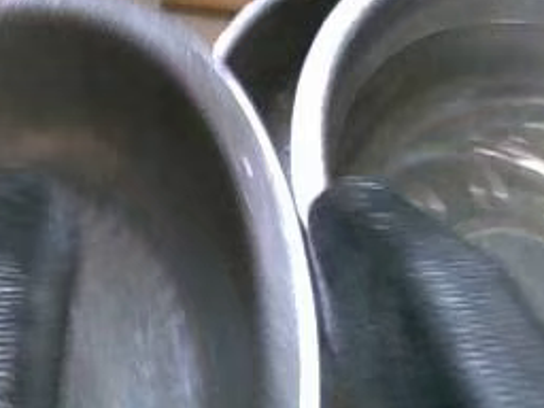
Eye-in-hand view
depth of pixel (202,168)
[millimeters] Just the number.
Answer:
132
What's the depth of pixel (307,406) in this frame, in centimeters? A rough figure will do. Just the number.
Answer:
9
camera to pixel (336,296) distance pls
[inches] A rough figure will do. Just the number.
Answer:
4
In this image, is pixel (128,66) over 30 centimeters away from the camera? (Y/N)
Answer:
N
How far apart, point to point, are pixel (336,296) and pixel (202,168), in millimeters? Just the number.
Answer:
40
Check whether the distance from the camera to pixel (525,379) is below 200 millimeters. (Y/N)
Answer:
Y
